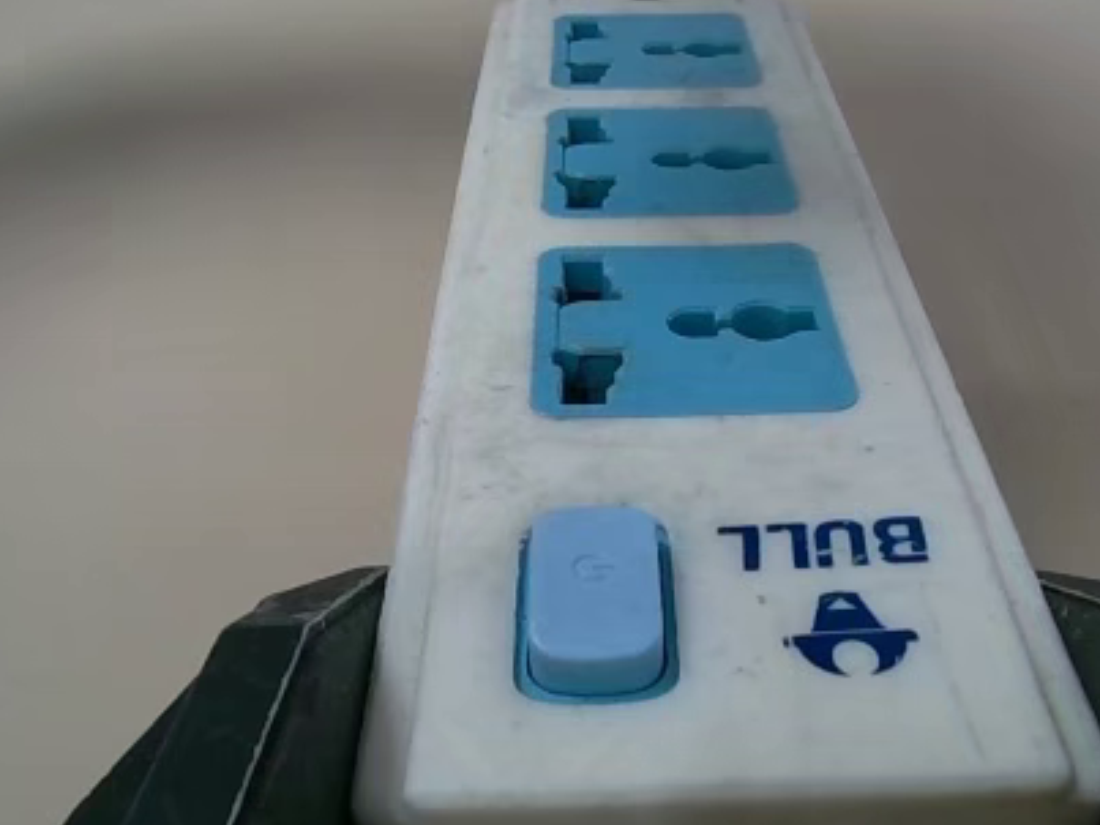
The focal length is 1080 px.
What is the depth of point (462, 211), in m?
0.135
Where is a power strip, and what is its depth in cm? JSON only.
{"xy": [724, 706], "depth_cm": 7.7}
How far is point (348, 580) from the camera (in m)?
0.090
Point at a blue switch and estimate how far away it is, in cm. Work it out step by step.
Position in the image: (596, 610)
Edge pixels: (522, 603), (667, 603)
Size in the image = 667 - 522 = 145 px
Real size: about 1.1 cm
Distance from the camera = focal length * real size / size in the image = 1080 * 1.1 / 145 = 8.2 cm
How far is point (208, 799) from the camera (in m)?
0.062
